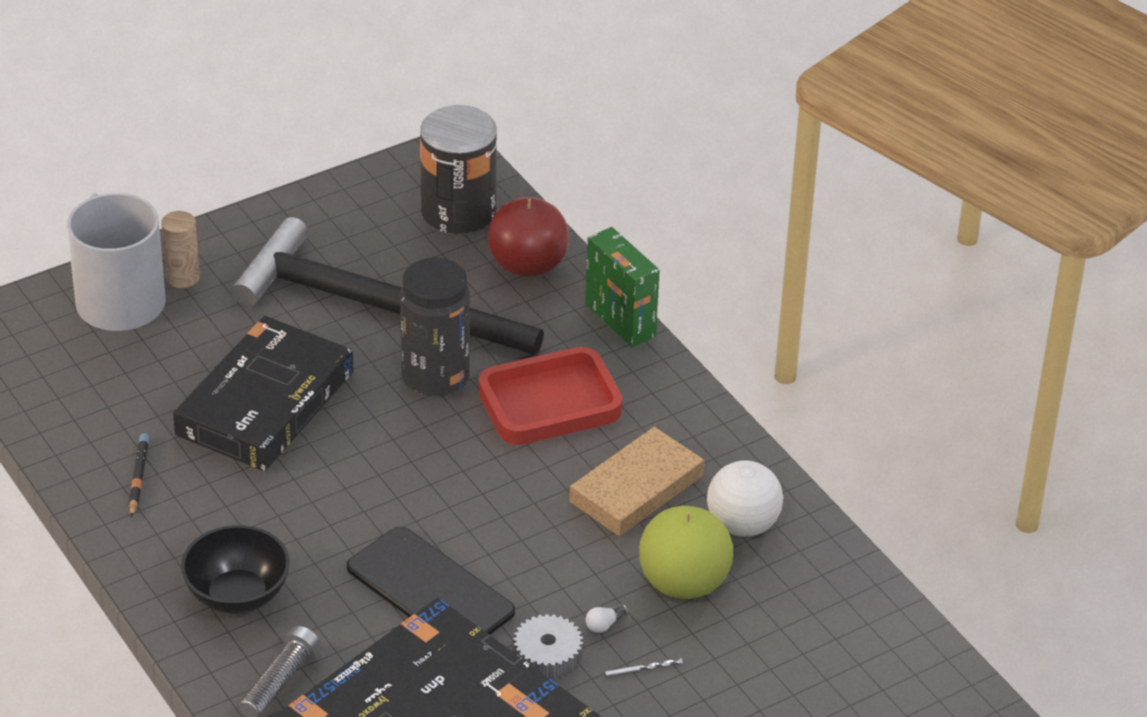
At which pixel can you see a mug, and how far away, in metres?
(116, 261), 2.860 metres

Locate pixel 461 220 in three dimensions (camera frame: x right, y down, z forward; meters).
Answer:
(-0.110, -0.135, 3.015)

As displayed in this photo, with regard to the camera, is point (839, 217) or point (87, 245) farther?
point (839, 217)

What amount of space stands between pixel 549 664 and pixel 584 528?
7.16 inches

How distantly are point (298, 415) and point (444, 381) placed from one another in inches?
5.50

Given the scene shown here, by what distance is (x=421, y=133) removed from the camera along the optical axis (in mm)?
2979

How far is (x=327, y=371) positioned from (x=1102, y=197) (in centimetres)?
105.3

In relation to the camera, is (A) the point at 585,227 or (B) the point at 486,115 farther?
(A) the point at 585,227

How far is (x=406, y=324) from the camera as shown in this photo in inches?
110.65

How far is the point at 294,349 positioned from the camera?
2.858 metres

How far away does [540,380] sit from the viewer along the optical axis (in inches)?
113.18

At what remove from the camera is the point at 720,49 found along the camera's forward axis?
14.545 feet

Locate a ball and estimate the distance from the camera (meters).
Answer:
[745,497], 2.688 meters

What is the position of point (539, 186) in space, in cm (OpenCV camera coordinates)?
(-4.6, -23.3, 419.1)

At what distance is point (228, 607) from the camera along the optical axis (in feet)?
8.579

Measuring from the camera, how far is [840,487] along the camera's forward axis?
377.3 cm

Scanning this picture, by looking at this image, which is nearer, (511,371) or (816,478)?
(511,371)

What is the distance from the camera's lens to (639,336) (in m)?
2.912

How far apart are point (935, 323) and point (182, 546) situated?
154.0cm
